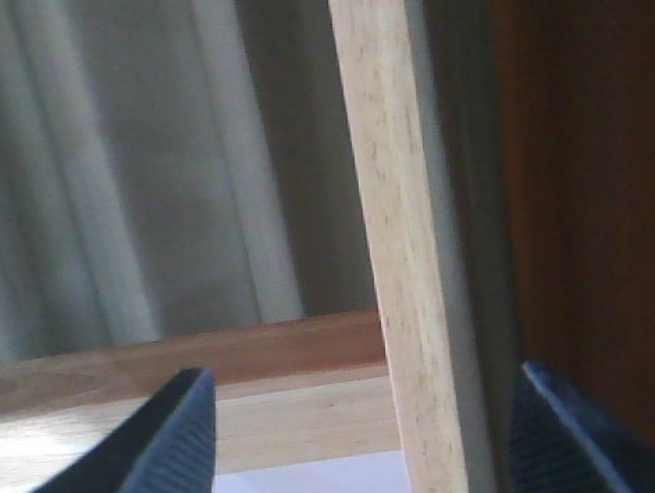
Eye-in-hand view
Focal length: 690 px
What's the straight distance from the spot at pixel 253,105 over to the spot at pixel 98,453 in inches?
Roughly 19.9 inches
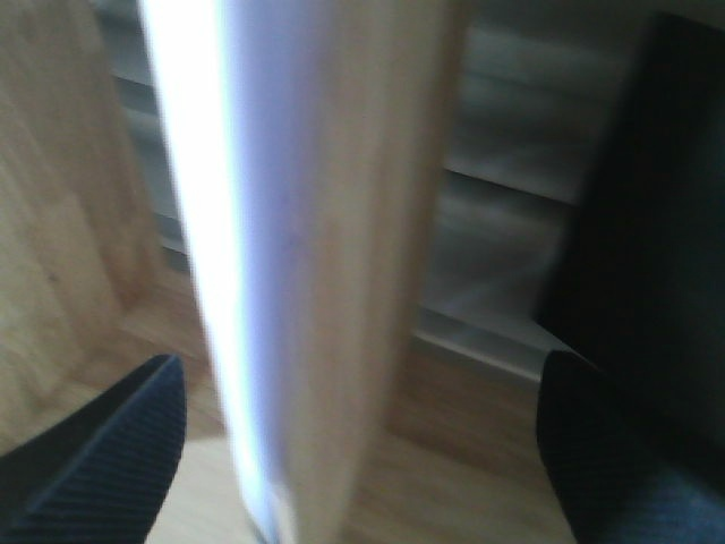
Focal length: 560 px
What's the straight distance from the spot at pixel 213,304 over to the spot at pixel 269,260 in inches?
Roughly 0.5 inches
